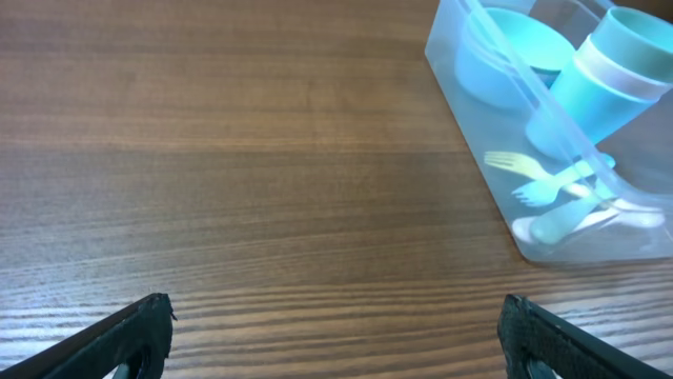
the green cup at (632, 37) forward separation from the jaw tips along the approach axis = 20.3 centimeters
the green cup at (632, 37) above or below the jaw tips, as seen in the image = above
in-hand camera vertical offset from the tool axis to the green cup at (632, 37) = up by 6.4 centimeters
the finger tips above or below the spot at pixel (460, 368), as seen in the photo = above
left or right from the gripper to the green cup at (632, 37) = right
